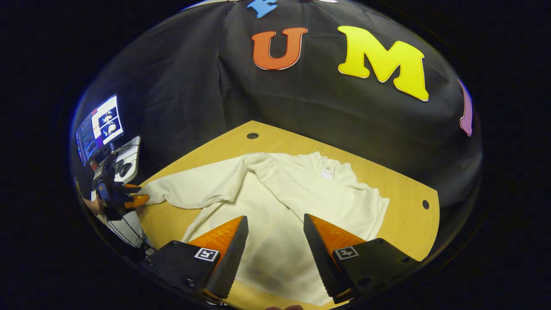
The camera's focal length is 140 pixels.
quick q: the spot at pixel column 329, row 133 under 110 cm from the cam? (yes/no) Yes
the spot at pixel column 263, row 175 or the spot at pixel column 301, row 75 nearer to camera The spot at pixel column 263, row 175
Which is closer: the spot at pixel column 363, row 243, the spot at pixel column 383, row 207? The spot at pixel column 363, row 243
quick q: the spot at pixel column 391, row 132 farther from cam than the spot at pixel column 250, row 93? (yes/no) No
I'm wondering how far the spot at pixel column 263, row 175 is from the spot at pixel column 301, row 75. Roughly 47.8 cm
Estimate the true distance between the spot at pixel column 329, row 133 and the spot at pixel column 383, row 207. Roughly 41.3 cm
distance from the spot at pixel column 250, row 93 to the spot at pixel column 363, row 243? Roughly 82.2 cm
